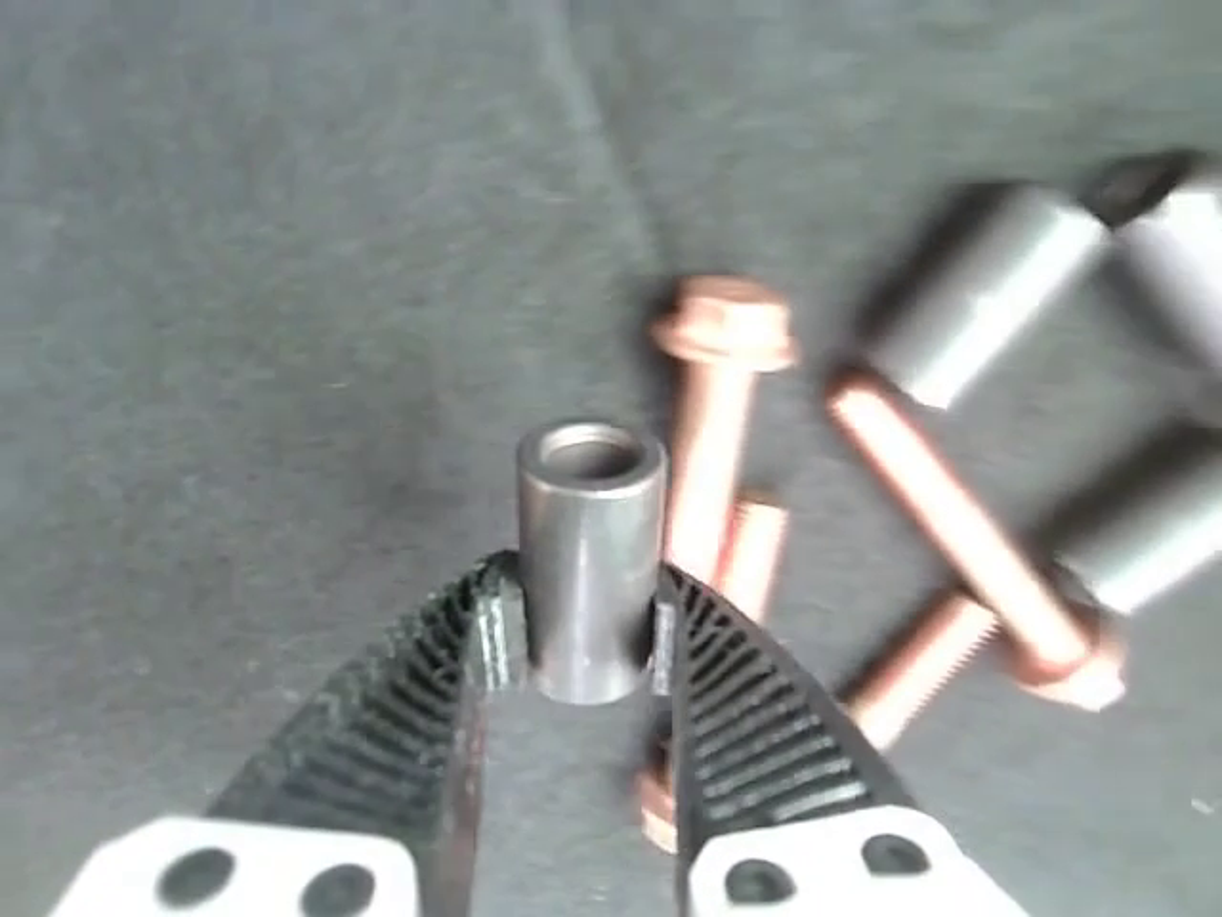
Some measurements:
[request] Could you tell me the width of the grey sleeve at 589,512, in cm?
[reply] The estimated width of the grey sleeve at 589,512 is 1.9 centimeters.
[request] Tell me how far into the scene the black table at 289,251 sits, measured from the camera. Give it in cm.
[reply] The range from the camera to the black table at 289,251 is 14.9 centimeters.
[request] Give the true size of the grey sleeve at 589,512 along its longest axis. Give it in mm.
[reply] Measured along its longest side, the grey sleeve at 589,512 is about 41 millimeters.
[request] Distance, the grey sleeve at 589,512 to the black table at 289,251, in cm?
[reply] In the real scene, the grey sleeve at 589,512 and the black table at 289,251 are separated by 7.8 centimeters, point to point.
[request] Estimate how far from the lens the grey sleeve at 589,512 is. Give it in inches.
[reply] The distance from the camera to the grey sleeve at 589,512 is 4.3 inches.
